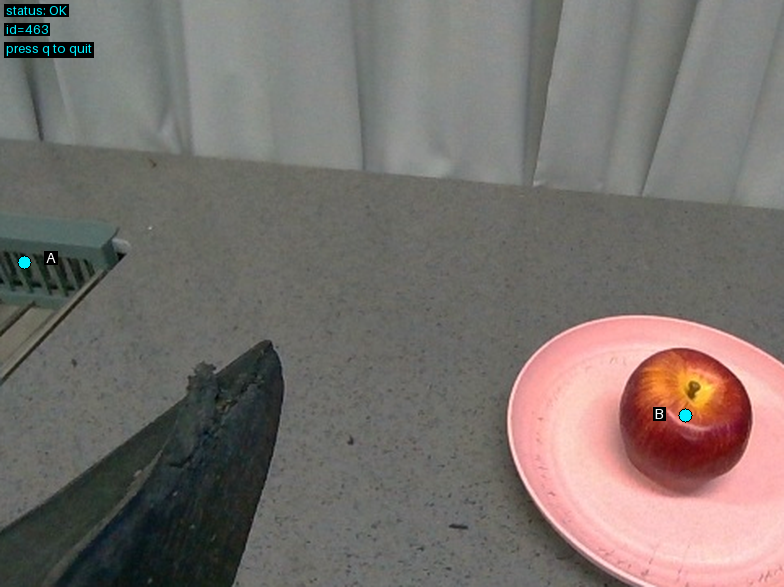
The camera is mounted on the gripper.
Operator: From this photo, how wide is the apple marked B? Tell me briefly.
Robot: 8.0 cm wide.
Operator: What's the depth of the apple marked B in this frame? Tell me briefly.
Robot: Its depth is about 38.2 cm.
